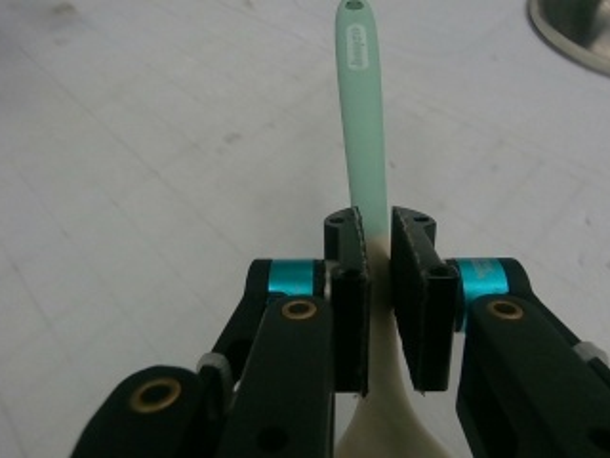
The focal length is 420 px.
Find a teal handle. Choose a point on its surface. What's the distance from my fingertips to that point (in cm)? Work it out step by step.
Where the fingertips would meet: pixel (366, 252), depth ≈ 11.2 cm
Teal handle: pixel (357, 37), depth ≈ 10.9 cm
Forward = object depth − fingertip depth = 10.9 − 11.2 = -0.3 cm
Right of the fingertips ≈ -0.2 cm
Down from the fingertips ≈ -5.7 cm
Total distance = √(forward² + right² + down²) = √((-0.3)² + (-0.2)² + (-5.7)²) = 5.7 cm
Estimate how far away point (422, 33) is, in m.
0.248
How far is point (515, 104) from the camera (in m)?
0.203
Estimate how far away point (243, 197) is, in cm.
18.6
